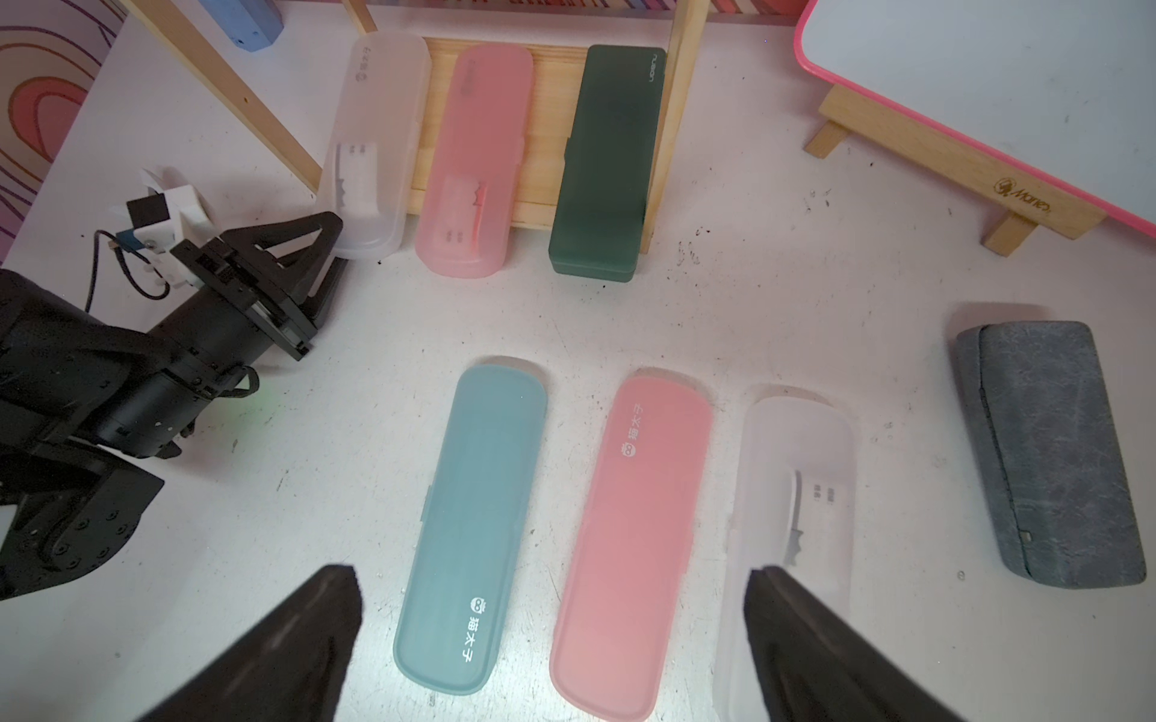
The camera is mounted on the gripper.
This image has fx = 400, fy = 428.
Question: To pick up the shelved pink case @ (475, 163), how wide is it across? Tell me briefly.
Answer: Width-wise, the shelved pink case @ (475, 163) comes in at 3.1 in.

Question: How far off is the loose pink case @ (633, 537) from whoever took this picture? Use a full sentence.
Answer: The loose pink case @ (633, 537) has a depth from the camera of 11.3 in.

Question: What's the distance between the table @ (783, 282) and the dark green case @ (604, 163)? Use a full sentence.
Answer: From the table @ (783, 282) to the dark green case @ (604, 163) it is 7.0 in.

Question: Estimate the actual length of the shelved pink case @ (475, 163). Use a full sentence.
Answer: The estimated length of the shelved pink case @ (475, 163) is 8.5 in.

